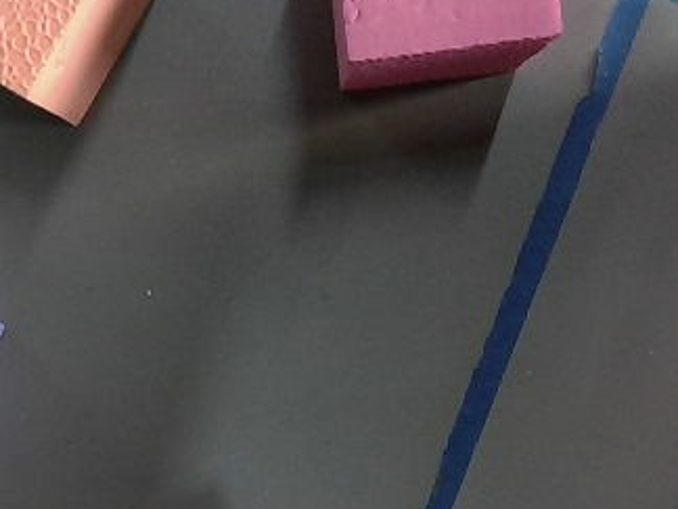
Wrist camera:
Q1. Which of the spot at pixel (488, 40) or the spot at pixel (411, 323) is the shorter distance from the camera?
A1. the spot at pixel (488, 40)

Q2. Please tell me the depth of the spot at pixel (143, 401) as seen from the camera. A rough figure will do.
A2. approximately 33 cm

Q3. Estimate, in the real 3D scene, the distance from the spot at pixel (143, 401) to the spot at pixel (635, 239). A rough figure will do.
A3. approximately 18 cm

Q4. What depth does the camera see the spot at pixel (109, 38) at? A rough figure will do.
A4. approximately 31 cm

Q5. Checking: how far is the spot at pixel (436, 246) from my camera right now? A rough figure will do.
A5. approximately 33 cm

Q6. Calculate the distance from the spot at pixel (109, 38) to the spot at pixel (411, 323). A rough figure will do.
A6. approximately 14 cm

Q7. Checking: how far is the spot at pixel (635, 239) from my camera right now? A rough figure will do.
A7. approximately 33 cm

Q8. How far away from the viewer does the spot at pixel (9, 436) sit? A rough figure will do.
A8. approximately 33 cm

